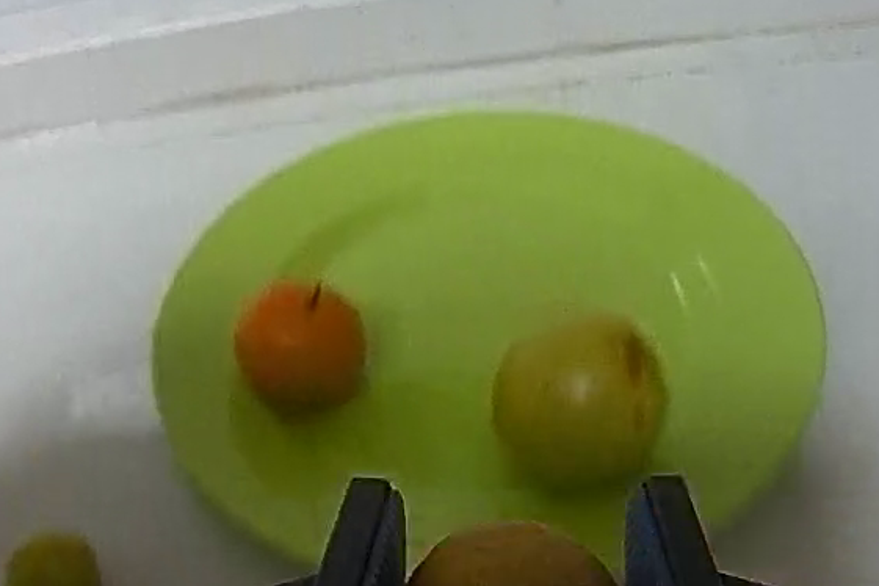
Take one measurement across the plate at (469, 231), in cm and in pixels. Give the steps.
Actual span ≈ 22.0 cm
Edges: (155, 335), (824, 341)
Apparent span = √((824 - 155)² + (341 - 335)²) = 669 px
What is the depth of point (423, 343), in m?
0.322
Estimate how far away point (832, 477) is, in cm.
28.0
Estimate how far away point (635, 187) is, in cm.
37.0
